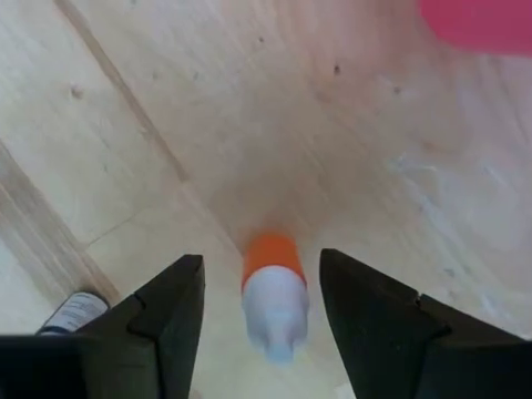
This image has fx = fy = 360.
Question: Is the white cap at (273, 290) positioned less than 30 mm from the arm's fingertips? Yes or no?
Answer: Yes.

